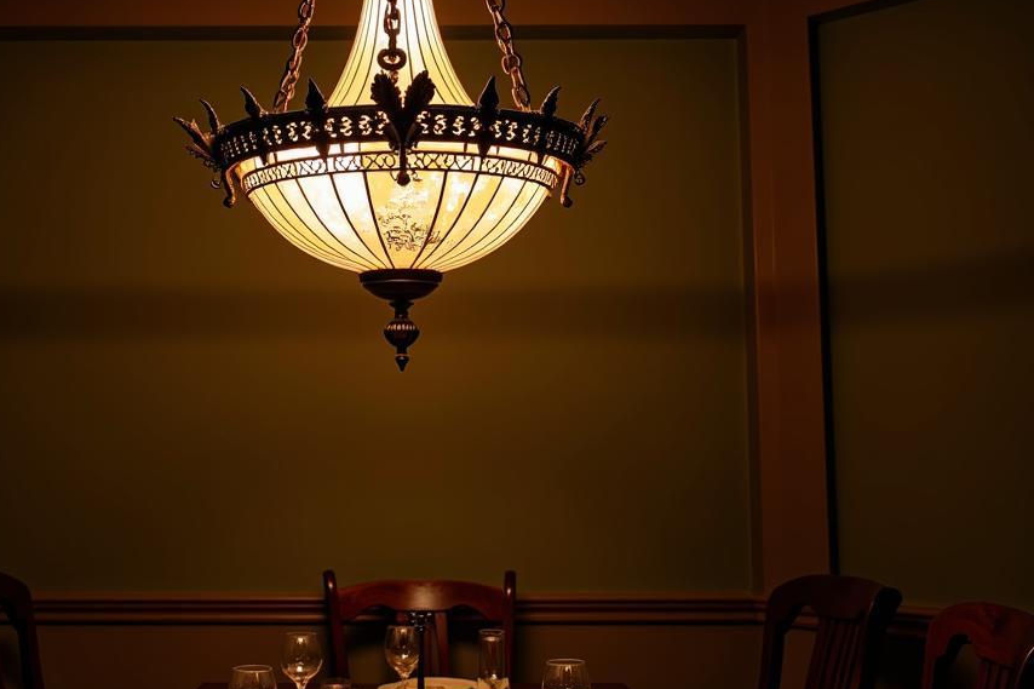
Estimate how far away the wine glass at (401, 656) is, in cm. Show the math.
Edge pixels: (398, 623), (402, 682)
Actual size ≈ 11.4 cm
Size in the image = √((402 - 398)² + (682 - 623)²) = 59 px
Focal length ≈ 1340 px
Depth = focal length × actual size / size in the image = 1340 × 11.4 / 59 = 258.9 cm
